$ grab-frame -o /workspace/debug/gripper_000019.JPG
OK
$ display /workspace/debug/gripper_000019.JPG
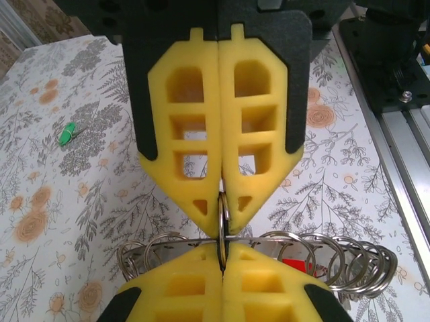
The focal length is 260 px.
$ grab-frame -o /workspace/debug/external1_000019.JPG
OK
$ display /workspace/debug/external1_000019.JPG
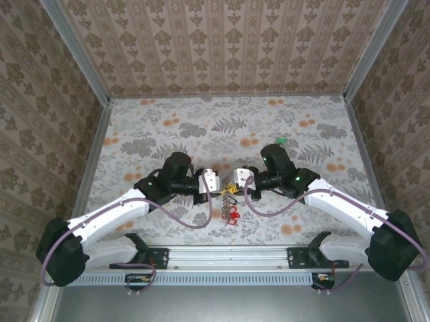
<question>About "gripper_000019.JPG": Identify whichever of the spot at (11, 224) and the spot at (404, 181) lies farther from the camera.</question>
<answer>the spot at (11, 224)</answer>
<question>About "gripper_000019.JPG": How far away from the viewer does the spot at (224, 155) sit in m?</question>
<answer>0.081 meters</answer>
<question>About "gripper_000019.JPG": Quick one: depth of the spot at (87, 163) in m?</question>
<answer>0.380 meters</answer>
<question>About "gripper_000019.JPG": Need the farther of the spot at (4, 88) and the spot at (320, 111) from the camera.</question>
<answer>the spot at (4, 88)</answer>
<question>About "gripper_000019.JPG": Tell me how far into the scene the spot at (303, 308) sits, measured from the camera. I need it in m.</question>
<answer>0.055 meters</answer>
